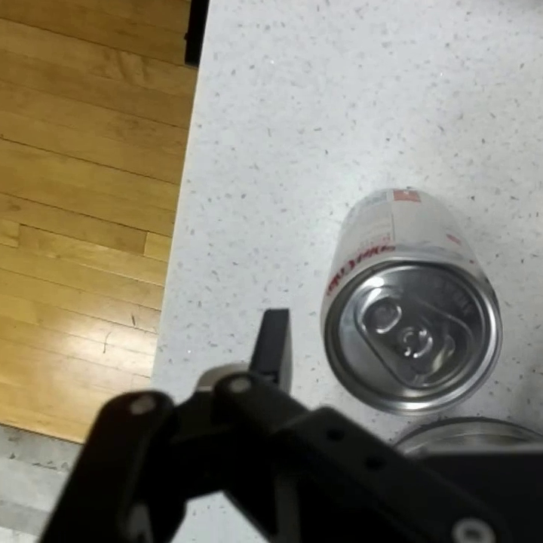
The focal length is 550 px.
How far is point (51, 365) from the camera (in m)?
1.313
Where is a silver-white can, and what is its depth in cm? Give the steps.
Position in the image: (409, 308)
Endpoints: (323, 301), (497, 301)
Span in pixels = 497 - 323 = 174 px
Real span ≈ 5.2 cm
Depth = focal length · real span / span in pixels = 550 · 5.2 / 174 = 16.4 cm
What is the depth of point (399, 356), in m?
0.171
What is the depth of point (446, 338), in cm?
16.8
